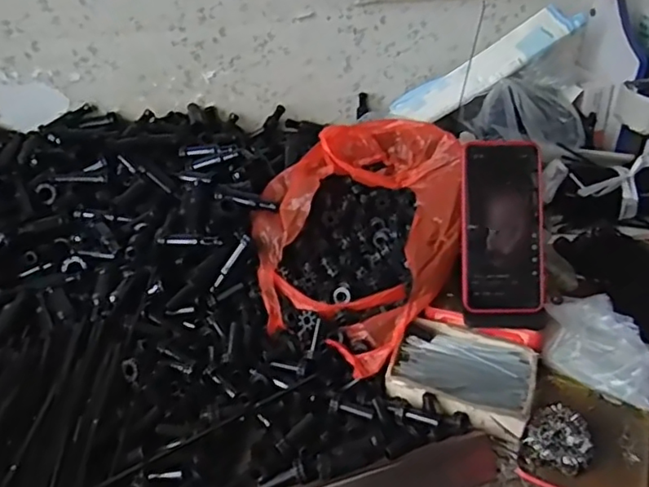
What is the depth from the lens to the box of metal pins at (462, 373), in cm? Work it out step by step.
Edge pixels: (398, 349), (533, 401)
Actual size across the line of sight ≈ 13.4 cm
Size in pixels = √((533 − 398)² + (401 − 349)²) = 145 px
Focal length ≈ 600 px
Depth = focal length × actual size / size in pixels = 600 × 13.4 / 145 = 55.4 cm
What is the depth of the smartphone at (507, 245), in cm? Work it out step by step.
Edge pixels: (503, 141), (503, 324)
Actual size across the line of sight ≈ 17.7 cm
Size in pixels = 324 − 141 = 183 px
Depth = focal length × actual size / size in pixels = 600 × 17.7 / 183 = 58.0 cm
